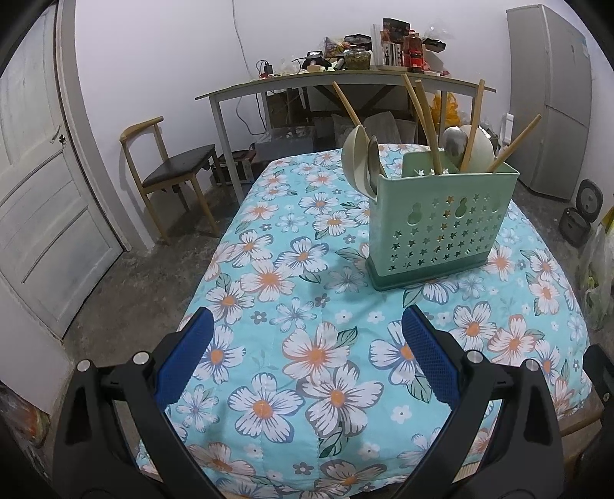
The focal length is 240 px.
> How much distance separates the camera from the point at <411, 132>?
A: 70.9 cm B: 123.1 cm
B
> How much is the distance from the point at <411, 132> to the point at <204, 132>?
A: 928.4 cm B: 499.8 cm C: 144.9 cm D: 269.1 cm
C
> What distance separates the point at <204, 132> from the camera?
A: 104.5 cm B: 150.2 cm
B
